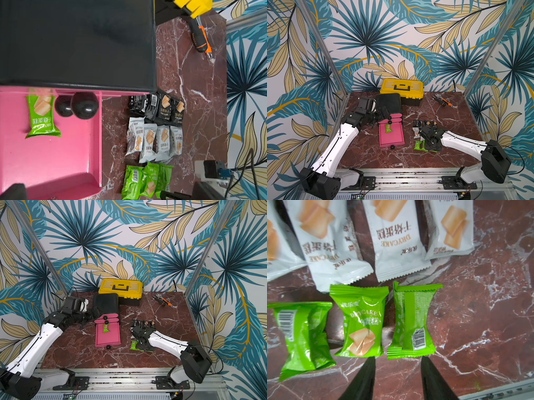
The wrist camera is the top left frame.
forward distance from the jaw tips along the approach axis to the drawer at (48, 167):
15.6 centimetres
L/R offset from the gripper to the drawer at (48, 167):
left 10.5 centimetres
